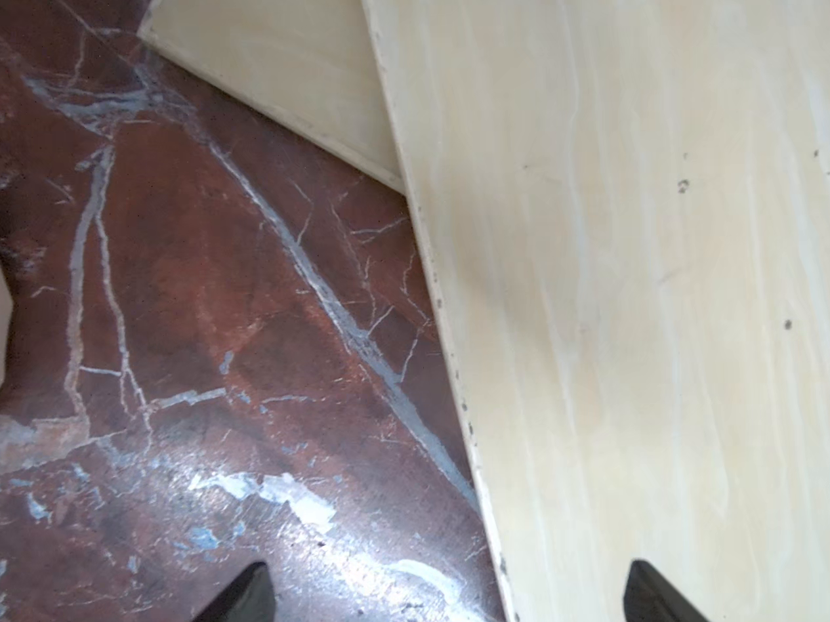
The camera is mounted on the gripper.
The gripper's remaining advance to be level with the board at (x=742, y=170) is 9 centimetres.
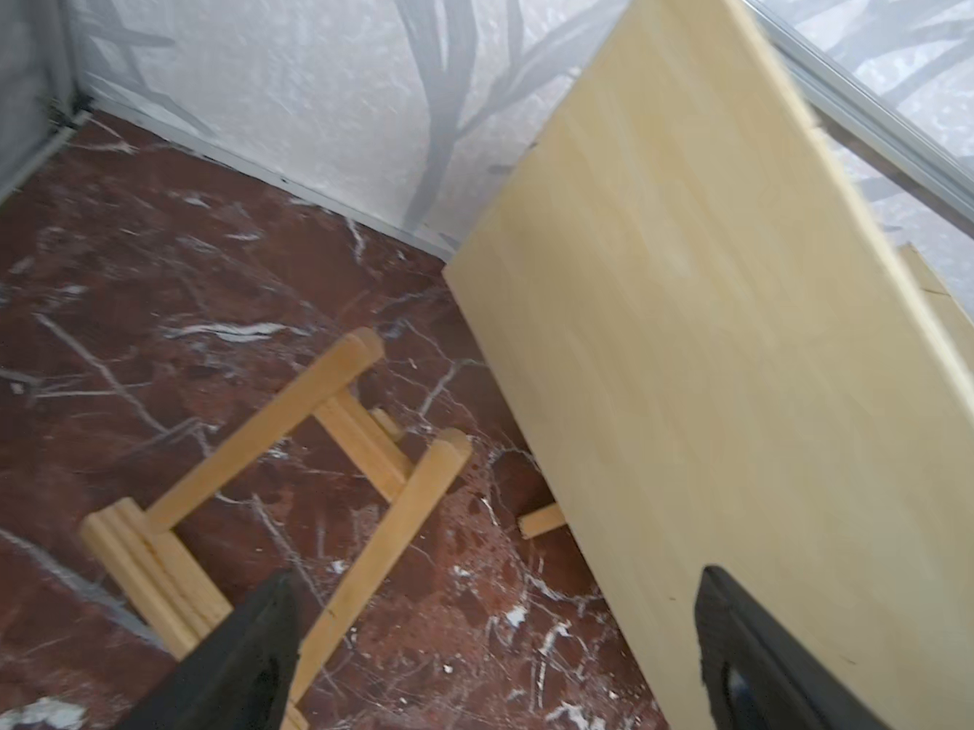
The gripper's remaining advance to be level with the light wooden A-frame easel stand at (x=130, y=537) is 17 centimetres.
